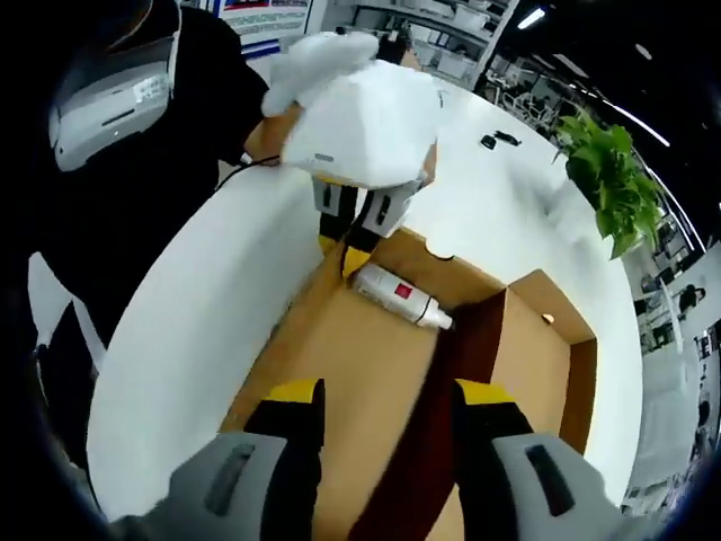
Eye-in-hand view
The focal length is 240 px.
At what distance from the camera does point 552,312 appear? 20.0cm from the camera.
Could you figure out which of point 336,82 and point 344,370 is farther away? That would be point 344,370.
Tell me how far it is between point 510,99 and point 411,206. approx 573.2cm
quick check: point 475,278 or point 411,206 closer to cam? That's point 475,278.
